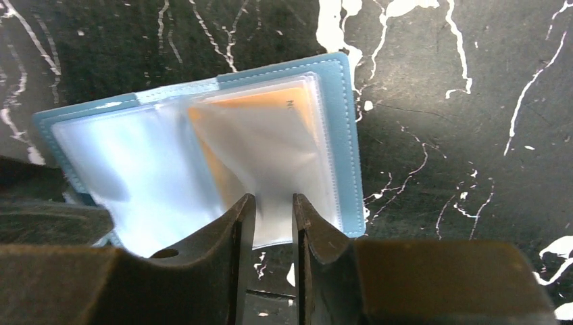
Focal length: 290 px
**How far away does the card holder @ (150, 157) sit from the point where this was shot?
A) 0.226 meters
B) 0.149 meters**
B

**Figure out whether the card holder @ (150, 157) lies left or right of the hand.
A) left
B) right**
A

